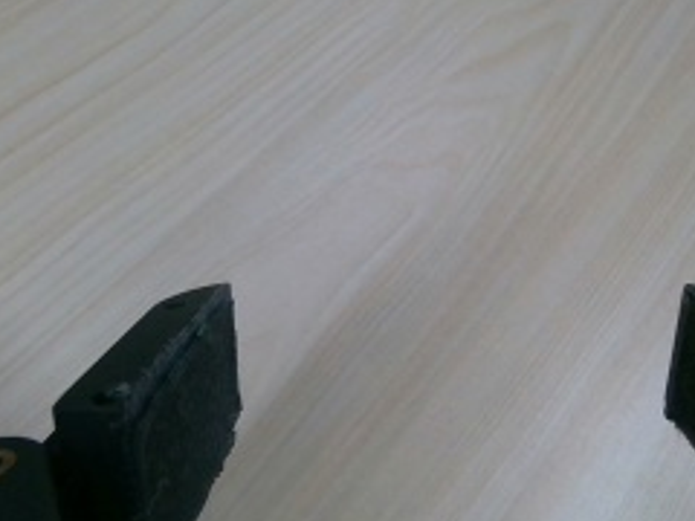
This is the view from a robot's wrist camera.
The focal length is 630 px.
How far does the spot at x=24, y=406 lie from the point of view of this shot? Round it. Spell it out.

Twenty-one centimetres.

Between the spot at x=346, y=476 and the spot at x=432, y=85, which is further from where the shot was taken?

The spot at x=432, y=85.

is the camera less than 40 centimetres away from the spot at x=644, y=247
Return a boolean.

True

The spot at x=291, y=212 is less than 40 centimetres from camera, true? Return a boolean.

True

